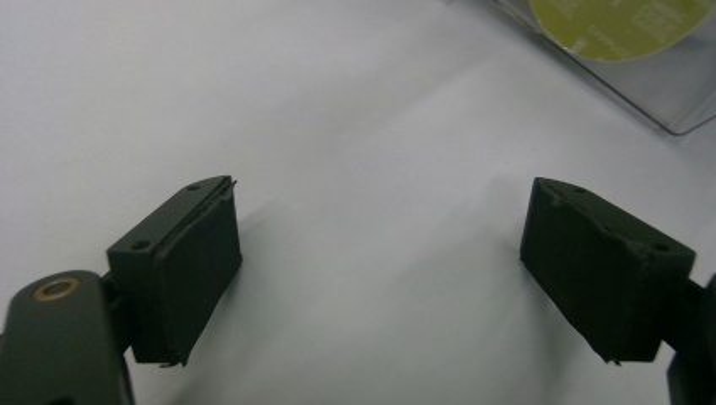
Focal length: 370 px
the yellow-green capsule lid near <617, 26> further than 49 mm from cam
Yes

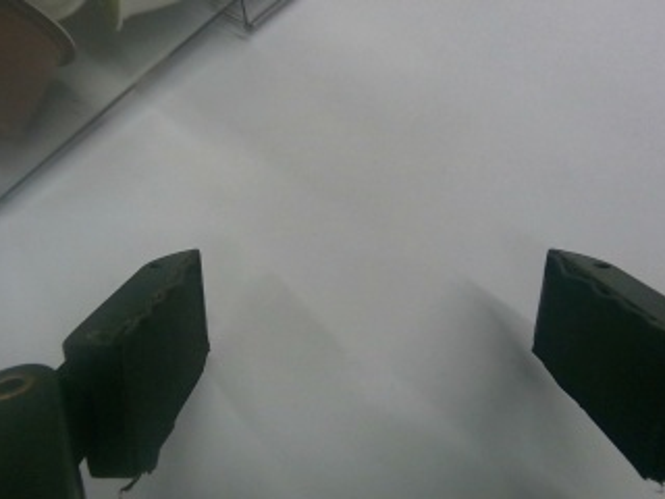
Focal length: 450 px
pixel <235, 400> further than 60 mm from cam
Yes

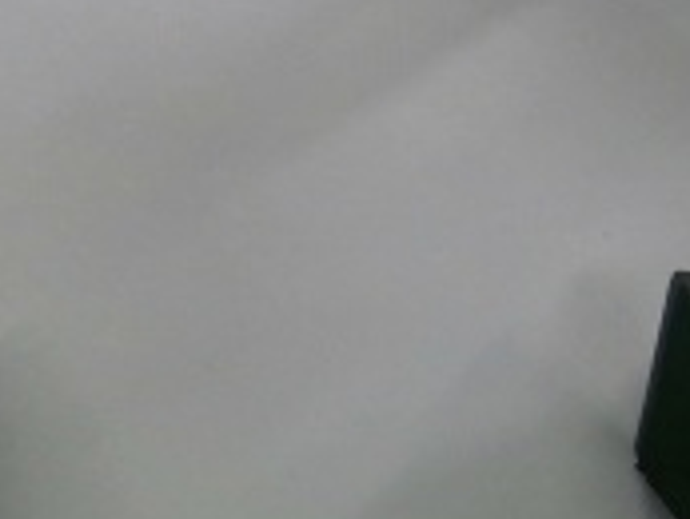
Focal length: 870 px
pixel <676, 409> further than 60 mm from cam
Yes

